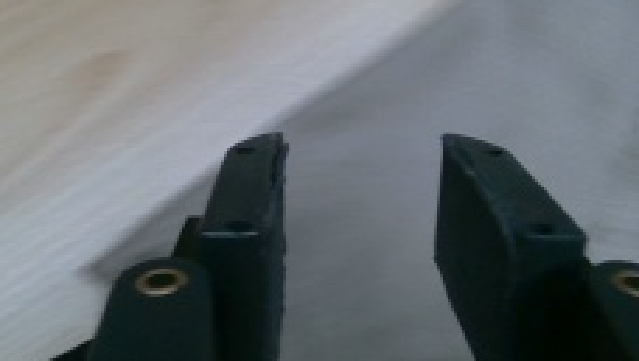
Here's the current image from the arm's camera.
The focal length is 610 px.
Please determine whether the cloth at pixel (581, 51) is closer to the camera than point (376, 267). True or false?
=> False
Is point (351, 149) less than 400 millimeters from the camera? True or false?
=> True
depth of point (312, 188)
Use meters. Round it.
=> 0.16 meters
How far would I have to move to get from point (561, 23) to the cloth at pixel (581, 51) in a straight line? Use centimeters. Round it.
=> 1 centimeter
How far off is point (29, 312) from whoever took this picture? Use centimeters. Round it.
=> 14 centimeters
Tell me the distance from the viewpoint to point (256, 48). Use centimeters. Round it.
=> 17 centimeters
